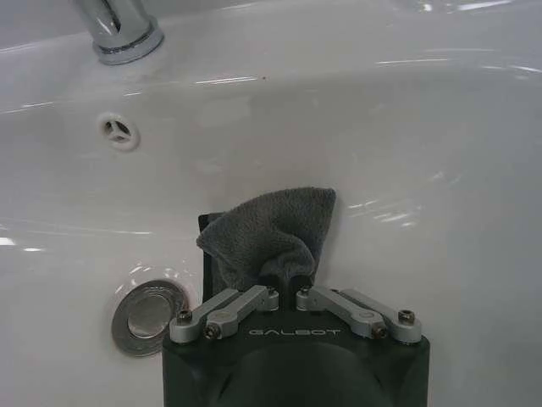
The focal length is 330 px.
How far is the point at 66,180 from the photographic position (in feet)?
0.762

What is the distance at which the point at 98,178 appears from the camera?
23.1 cm

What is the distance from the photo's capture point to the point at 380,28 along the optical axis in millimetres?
183

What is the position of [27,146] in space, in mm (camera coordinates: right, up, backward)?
(-159, 41, -219)

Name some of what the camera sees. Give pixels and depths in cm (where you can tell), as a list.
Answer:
- dark grey towel (272, 233)
- drain (148, 314): 24.7 cm

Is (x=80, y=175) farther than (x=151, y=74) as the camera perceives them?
Yes

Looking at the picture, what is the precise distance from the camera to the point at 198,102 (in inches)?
7.27

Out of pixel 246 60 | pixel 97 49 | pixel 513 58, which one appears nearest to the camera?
pixel 513 58

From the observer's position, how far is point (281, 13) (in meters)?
0.213

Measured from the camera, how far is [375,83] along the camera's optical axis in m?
0.164

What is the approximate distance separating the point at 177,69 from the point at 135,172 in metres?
0.076

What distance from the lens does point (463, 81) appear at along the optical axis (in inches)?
6.07

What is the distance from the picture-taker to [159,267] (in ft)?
0.854

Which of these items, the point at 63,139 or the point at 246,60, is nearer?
the point at 246,60

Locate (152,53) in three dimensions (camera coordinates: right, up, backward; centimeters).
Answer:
(-7.2, 9.8, -20.9)

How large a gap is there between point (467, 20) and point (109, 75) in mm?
207

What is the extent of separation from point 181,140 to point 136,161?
3.9 cm

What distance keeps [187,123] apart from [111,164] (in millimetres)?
68
